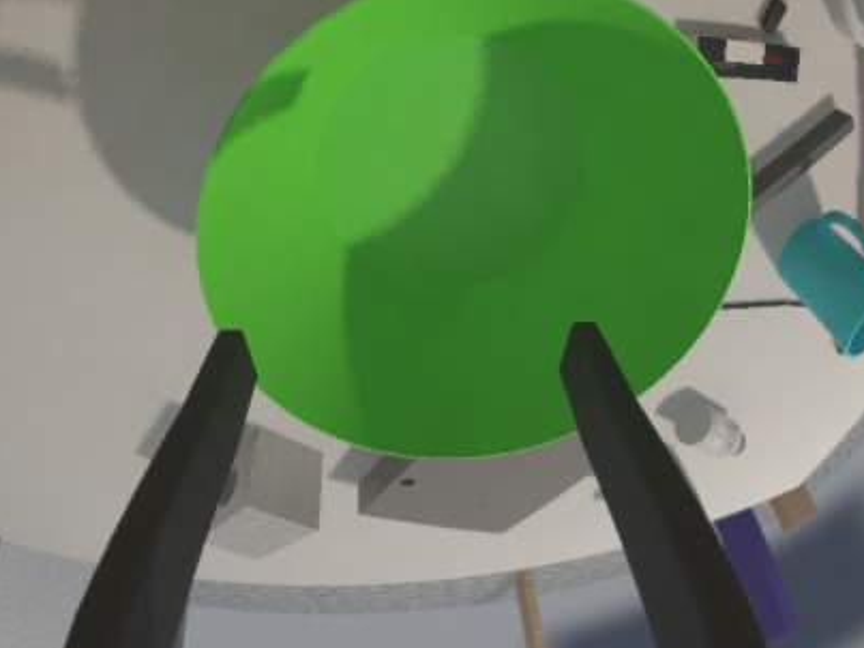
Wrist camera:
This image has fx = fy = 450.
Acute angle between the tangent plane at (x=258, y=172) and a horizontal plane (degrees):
76 deg
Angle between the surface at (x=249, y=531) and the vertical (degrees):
90 deg
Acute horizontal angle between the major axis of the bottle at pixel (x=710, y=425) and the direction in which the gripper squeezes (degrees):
32 deg
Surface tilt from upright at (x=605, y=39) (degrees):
13 deg
